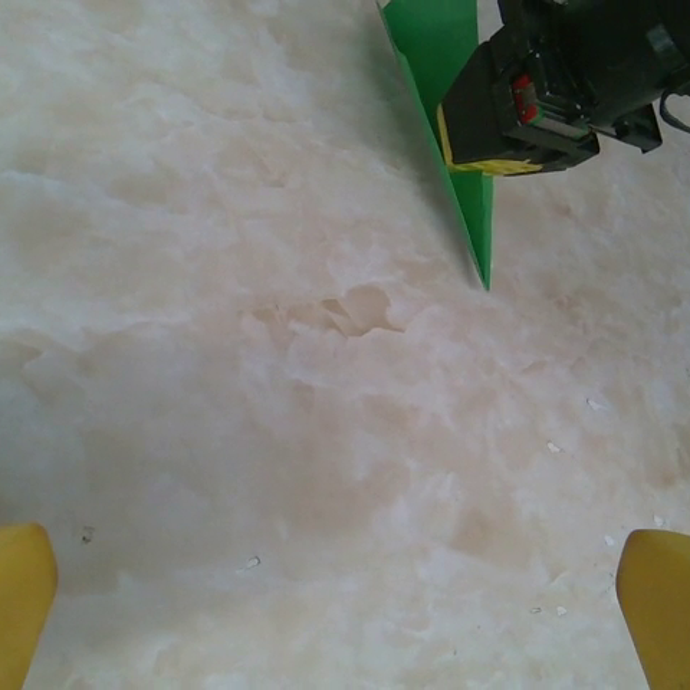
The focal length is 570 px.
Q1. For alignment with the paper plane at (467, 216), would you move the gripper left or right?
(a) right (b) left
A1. a

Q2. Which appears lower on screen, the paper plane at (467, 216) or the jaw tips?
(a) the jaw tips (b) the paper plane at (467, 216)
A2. a

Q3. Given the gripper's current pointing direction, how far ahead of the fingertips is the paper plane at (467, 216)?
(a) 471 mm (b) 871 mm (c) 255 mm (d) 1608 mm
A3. c

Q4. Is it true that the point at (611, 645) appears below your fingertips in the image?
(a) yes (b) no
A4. a

